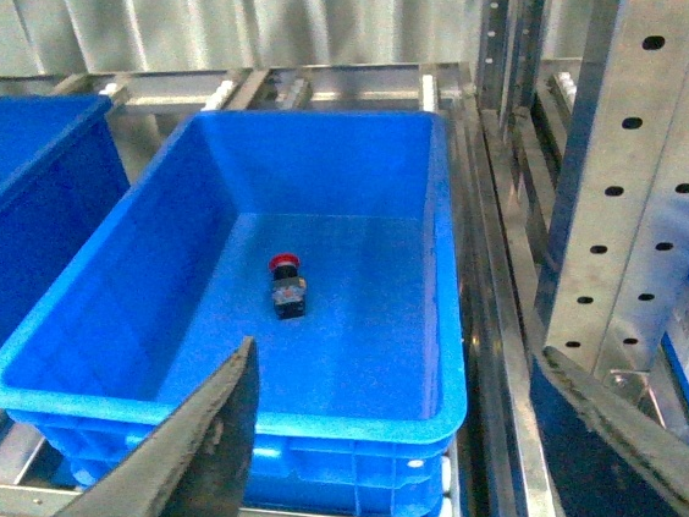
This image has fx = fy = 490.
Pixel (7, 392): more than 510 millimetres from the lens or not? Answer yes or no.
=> No
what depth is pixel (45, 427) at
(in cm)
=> 35.6 centimetres
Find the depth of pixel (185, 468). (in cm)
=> 6.8 centimetres
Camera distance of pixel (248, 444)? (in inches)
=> 3.5 inches
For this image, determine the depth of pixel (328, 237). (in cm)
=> 71.1 centimetres
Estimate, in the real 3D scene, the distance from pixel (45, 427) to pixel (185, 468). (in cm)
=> 36.1 centimetres
